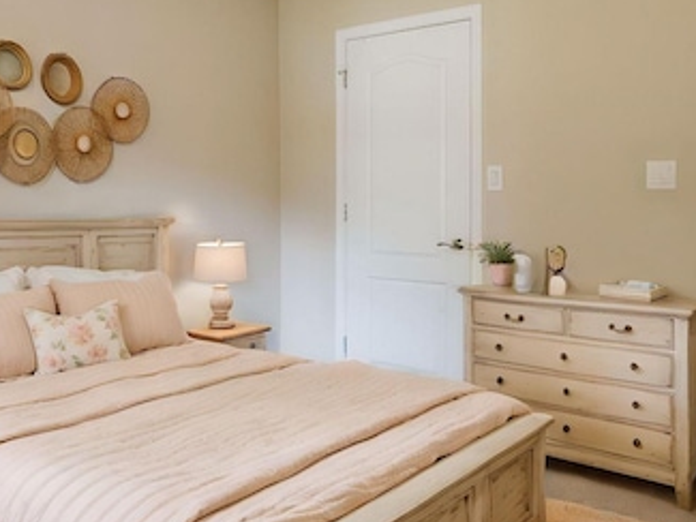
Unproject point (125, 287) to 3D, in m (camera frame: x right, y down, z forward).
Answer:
(-0.99, 0.12, 3.21)

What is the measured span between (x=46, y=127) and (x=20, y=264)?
676mm

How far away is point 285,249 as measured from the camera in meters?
4.82

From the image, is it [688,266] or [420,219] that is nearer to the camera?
[688,266]

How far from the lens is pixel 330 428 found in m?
2.21

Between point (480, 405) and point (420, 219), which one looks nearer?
point (480, 405)

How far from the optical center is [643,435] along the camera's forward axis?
3.20m

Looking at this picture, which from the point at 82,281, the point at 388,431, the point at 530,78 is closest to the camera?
the point at 388,431

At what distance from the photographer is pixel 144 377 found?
2.70 meters

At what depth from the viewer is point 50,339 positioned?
2.75 metres

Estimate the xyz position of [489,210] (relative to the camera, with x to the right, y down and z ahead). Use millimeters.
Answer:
(750, -274, 3965)

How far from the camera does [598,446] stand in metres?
3.33

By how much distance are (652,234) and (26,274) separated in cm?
286

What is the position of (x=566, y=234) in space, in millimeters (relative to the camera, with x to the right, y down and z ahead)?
(1083, -139, 3728)

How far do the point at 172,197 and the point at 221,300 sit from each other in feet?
2.17

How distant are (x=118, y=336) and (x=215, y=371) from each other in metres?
0.45

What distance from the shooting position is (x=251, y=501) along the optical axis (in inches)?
68.5

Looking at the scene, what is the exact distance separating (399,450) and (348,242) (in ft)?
8.30

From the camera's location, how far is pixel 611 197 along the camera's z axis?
3.60 metres

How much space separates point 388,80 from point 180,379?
2365 millimetres

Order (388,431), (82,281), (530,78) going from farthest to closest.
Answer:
(530,78) > (82,281) > (388,431)

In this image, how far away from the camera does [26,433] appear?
205 cm

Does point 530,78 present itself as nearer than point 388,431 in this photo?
No
